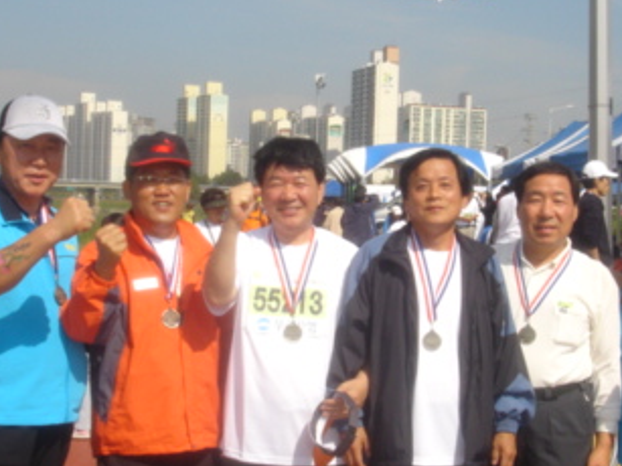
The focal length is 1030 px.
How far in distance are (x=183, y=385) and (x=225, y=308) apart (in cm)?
30

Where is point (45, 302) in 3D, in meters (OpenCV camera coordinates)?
(-0.90, 0.24, 3.52)

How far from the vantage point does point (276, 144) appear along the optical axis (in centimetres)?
377

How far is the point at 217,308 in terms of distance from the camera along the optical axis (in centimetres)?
363

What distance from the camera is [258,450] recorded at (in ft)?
11.9

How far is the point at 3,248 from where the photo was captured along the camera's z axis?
3351 mm

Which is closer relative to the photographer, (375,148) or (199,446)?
(199,446)

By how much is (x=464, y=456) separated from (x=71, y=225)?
1563 mm

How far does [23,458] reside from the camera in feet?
11.3

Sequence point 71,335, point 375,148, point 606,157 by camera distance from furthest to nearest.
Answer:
point 375,148 → point 606,157 → point 71,335

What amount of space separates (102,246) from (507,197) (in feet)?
25.1

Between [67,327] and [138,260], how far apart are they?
342mm

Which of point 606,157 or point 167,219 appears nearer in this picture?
point 167,219

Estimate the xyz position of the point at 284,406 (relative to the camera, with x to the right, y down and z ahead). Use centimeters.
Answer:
(-9, 61, 361)

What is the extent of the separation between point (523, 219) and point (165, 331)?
1.45m

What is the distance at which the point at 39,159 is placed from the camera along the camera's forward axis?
3.57 metres

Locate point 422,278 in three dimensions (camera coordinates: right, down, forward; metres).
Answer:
(0.40, 0.17, 3.74)

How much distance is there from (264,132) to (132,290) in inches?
2397

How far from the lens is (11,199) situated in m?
3.57

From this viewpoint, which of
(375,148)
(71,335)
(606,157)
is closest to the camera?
(71,335)

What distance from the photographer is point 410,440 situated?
3.59m

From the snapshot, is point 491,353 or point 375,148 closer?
point 491,353

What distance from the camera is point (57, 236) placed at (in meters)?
3.18
